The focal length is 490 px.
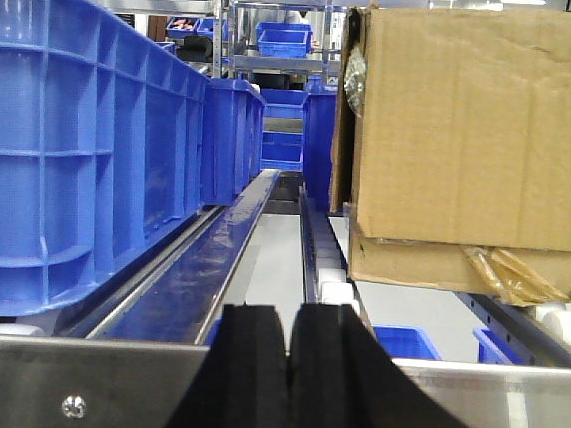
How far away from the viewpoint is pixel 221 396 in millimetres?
81

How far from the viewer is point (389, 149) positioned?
1.088 feet

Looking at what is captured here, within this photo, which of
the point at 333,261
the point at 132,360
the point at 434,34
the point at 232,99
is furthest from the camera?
the point at 232,99

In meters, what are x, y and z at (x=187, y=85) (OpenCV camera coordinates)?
(-0.101, -0.133, 0.508)

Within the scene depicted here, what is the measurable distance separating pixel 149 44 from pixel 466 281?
0.277 meters

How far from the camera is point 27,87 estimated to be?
0.786 ft

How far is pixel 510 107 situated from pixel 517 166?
3.9 cm

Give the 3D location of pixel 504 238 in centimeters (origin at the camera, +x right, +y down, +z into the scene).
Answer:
(14.7, 1.7, 33.5)

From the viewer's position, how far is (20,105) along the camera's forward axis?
24.0cm

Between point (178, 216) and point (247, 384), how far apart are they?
413mm

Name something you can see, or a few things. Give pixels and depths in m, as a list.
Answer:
- steel rail (78, 392): 0.207 m
- tall blue bin (67, 142): 0.263 m
- cardboard box (467, 133): 0.325 m

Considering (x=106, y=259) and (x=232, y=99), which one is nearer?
(x=106, y=259)

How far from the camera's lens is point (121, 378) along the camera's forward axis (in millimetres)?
200

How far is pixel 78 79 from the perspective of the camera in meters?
0.263

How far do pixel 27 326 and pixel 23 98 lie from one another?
4.33 inches

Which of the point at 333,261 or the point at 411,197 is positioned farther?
the point at 333,261

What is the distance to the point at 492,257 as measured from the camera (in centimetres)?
34.0

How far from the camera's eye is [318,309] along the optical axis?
0.107 meters
